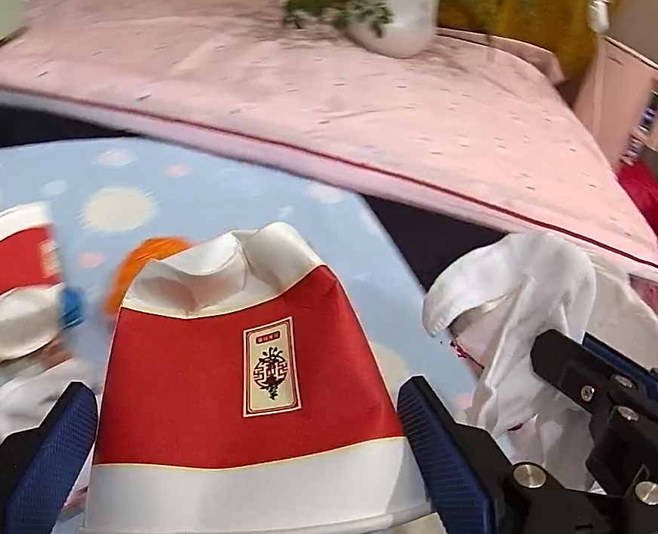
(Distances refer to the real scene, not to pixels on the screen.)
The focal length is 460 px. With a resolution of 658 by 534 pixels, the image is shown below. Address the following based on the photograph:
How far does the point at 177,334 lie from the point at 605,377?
0.138 meters

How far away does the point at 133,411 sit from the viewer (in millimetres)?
102

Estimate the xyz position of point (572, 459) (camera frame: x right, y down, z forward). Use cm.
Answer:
(9.5, 7.1, 14.6)

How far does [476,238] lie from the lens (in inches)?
19.13

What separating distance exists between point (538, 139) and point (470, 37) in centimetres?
43.1

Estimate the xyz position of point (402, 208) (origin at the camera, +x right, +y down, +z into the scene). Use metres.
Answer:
(0.077, -0.060, 0.470)

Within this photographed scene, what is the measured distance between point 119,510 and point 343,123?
17.97 inches

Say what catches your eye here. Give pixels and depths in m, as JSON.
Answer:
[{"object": "paper cup", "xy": [242, 393], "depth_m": 0.105}]

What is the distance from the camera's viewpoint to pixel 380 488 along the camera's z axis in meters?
0.088

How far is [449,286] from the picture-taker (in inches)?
7.24

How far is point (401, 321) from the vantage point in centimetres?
34.2

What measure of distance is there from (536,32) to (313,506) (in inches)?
42.36

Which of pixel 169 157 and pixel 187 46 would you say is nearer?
pixel 169 157

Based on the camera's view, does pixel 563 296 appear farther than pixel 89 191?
No

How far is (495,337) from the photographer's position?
17.3cm

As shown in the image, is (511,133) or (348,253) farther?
(511,133)

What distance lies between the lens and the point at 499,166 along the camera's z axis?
1.664 ft

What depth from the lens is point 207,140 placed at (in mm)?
439
